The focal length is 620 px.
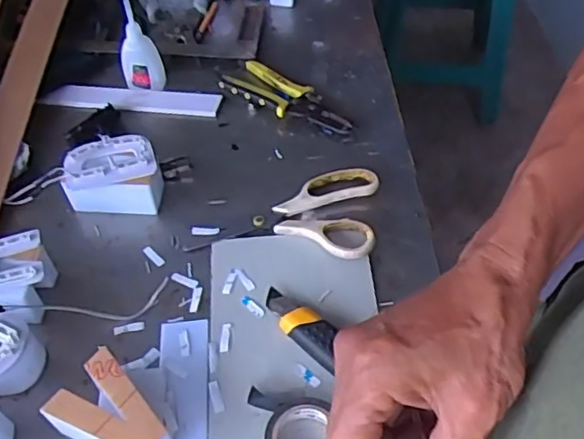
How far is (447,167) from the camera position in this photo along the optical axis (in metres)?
1.736

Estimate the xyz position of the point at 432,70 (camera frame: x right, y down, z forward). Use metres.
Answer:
(0.389, -0.411, 1.716)

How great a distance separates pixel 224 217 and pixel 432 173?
1239 millimetres

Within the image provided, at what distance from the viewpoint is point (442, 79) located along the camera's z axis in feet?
5.654

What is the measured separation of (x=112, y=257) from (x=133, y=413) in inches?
7.15

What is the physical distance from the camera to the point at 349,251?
53.2cm

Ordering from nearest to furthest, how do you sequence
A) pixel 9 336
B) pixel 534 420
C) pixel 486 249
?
pixel 534 420
pixel 486 249
pixel 9 336

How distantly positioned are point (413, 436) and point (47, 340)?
0.335m

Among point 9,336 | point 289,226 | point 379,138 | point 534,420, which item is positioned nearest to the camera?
point 534,420

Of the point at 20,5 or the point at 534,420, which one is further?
the point at 20,5

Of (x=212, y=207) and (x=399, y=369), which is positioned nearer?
(x=399, y=369)

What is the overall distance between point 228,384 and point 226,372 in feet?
0.033

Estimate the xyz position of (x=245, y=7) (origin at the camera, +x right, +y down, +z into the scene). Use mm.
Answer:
(-61, -275, 808)

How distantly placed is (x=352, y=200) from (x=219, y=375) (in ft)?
0.696

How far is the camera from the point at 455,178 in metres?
1.742

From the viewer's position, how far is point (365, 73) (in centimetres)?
71.6

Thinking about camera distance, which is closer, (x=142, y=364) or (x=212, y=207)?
(x=142, y=364)

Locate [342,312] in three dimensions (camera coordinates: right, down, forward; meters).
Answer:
(0.042, 0.077, 0.518)

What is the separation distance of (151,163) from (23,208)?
0.132m

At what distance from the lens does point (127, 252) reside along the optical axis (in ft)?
1.871

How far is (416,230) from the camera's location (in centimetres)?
57.4

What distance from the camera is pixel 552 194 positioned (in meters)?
0.312

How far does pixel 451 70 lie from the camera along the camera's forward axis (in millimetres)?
1731
